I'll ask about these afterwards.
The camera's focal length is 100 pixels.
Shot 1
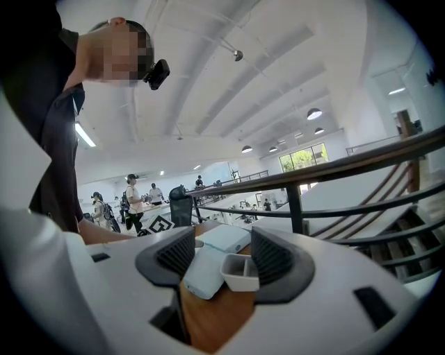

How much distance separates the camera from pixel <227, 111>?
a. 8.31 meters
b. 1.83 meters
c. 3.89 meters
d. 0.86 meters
c
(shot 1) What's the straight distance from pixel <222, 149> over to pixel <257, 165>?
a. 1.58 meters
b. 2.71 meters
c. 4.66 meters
b
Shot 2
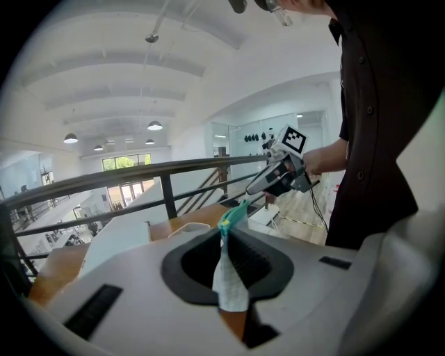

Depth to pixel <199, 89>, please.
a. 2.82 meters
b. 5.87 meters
a
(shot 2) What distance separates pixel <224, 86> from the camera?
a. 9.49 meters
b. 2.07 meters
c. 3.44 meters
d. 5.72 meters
b
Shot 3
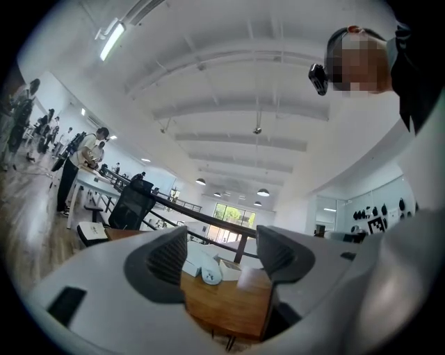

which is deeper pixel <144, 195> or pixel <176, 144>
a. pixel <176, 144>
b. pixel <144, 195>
a
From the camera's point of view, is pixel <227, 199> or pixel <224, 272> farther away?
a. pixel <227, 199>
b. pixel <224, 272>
a
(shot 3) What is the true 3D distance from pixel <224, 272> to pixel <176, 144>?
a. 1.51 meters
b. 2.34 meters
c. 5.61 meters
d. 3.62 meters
c
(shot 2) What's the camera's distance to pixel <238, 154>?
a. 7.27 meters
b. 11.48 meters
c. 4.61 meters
c
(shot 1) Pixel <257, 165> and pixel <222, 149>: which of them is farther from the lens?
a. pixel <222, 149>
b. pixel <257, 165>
b
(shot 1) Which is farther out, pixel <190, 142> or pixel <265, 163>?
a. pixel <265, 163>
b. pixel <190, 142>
a
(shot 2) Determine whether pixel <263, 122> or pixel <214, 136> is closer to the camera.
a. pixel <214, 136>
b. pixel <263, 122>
b
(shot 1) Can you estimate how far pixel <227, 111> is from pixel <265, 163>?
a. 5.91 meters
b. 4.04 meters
b
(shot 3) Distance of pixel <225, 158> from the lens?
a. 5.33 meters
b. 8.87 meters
a
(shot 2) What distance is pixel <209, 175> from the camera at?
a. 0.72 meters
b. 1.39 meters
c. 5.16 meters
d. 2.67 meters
d
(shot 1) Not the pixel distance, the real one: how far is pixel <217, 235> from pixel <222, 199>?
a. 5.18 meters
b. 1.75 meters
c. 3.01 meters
a
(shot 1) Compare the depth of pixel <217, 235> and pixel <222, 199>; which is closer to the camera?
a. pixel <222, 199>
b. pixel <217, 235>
b
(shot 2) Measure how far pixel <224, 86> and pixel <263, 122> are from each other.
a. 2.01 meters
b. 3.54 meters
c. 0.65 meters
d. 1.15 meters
a
